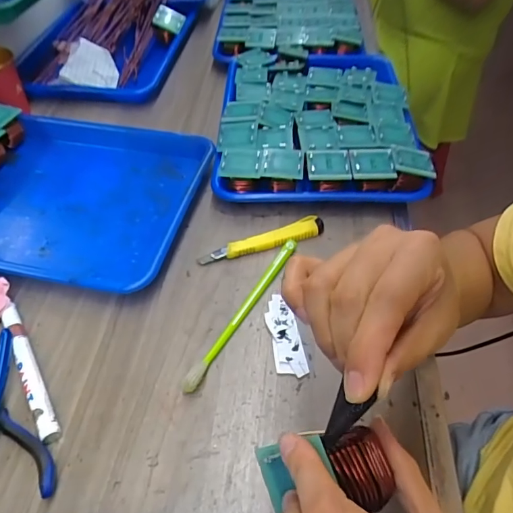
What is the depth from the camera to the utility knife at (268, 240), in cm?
45.8
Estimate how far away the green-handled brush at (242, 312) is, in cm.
40.1
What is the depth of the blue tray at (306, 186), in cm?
56.7
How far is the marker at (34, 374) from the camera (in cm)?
36.7
